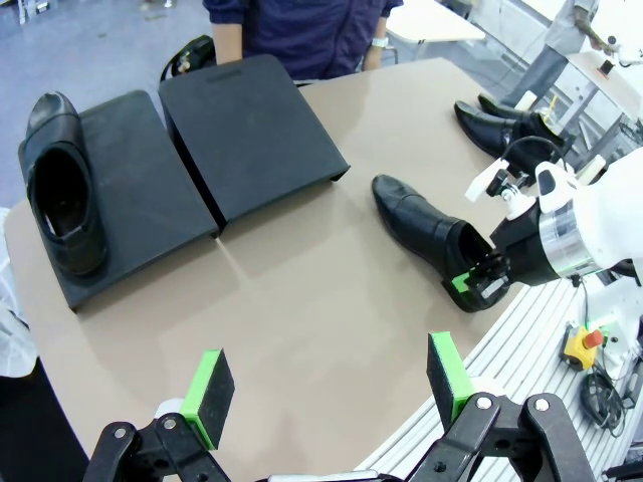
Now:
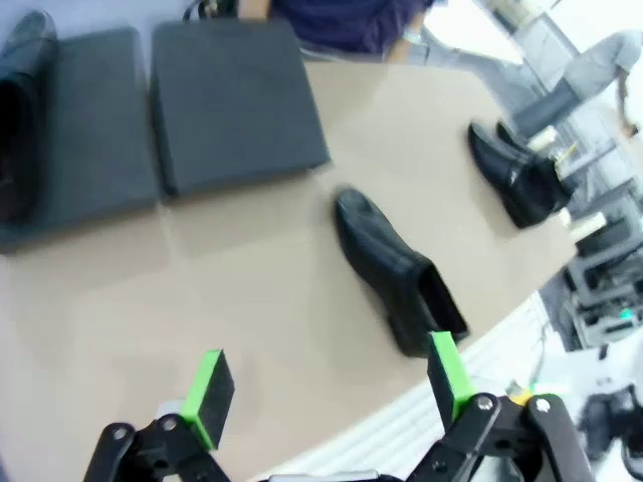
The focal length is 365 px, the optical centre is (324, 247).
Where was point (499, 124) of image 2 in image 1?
[480, 96]
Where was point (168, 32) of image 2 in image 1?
[171, 87]
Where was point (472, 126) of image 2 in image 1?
[457, 104]
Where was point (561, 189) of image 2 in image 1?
[554, 140]
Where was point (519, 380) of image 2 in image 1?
[573, 321]
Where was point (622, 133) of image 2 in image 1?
[598, 72]
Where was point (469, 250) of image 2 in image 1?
[488, 213]
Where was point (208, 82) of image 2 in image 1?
[224, 123]
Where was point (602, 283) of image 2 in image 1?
hidden
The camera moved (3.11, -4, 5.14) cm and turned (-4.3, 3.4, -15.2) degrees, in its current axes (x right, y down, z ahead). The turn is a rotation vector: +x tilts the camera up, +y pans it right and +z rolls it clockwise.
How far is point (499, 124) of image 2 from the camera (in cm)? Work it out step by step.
In image 1: (480, 96)
Lens distortion: too large to triangulate
Estimated depth ≈ 79.9 cm
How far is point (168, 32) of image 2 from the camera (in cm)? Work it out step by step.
In image 1: (171, 87)
Lens distortion: too large to triangulate
Estimated depth ≈ 39.0 cm
